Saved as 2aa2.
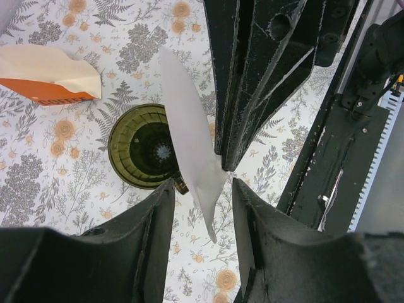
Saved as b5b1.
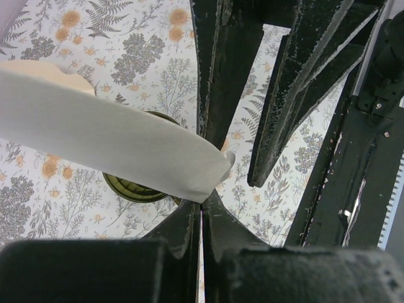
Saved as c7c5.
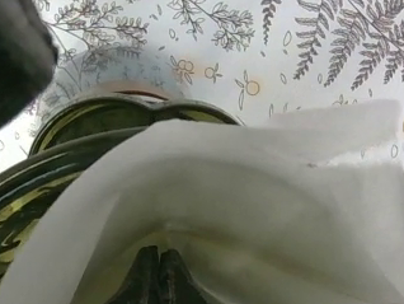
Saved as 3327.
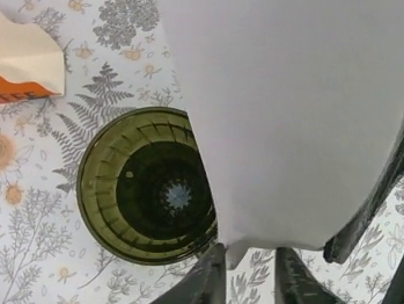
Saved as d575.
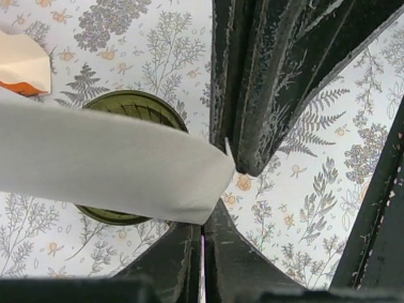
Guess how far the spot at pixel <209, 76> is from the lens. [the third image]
The depth is 29.4 cm.
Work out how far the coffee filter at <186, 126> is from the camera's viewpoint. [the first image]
The depth is 13.9 cm.
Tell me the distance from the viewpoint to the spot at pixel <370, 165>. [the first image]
49.0 cm or so.
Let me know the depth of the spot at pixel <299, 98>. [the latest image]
Close to 11.5 cm.
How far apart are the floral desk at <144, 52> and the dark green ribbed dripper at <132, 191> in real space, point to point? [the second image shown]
Straight line: 36.0 cm.
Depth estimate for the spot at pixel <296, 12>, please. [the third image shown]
29.4 cm, roughly.
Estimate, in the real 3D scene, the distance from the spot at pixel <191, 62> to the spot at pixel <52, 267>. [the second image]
Approximately 57.3 cm.
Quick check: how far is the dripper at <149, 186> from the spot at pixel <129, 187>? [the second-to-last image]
My estimate is 2.4 cm.
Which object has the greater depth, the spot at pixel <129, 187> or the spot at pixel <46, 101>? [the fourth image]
The spot at pixel <46, 101> sits farther back.
